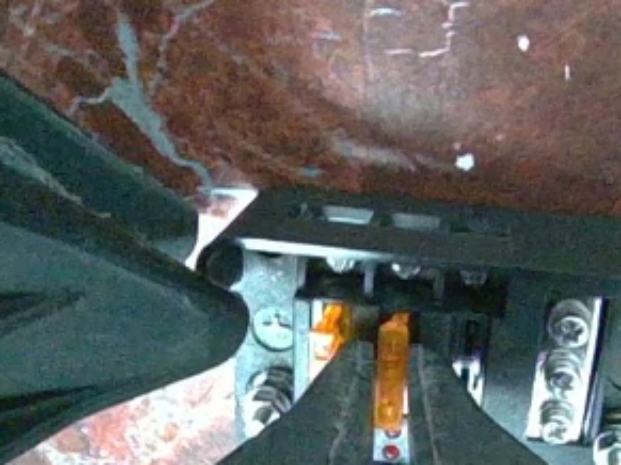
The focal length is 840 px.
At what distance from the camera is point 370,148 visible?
6.45 inches

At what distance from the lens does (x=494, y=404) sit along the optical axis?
14.9cm

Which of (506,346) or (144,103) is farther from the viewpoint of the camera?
(144,103)

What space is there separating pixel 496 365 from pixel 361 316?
26 mm

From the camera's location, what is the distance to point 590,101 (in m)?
0.151

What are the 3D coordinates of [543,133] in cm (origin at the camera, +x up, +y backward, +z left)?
(1.9, -15.5, -4.4)

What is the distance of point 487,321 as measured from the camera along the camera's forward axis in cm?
14.4

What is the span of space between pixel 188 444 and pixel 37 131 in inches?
3.63

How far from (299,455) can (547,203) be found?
8.7 cm

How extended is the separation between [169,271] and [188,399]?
76mm

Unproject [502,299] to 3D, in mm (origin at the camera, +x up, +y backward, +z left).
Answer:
(-12, -144, -34)

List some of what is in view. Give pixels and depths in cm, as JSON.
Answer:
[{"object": "orange fuse", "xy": [391, 357], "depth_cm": 14.6}]

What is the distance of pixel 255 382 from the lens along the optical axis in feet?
0.536

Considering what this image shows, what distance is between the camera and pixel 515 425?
5.85 inches

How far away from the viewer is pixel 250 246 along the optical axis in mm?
143

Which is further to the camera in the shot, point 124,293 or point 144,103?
point 144,103

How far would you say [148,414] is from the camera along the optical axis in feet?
0.653

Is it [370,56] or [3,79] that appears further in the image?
[370,56]
